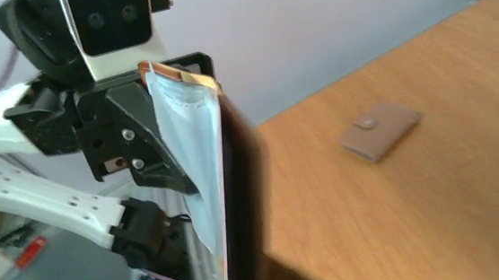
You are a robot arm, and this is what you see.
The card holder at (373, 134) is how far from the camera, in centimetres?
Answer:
55.8 cm
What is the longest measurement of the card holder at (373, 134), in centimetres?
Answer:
11.5 cm
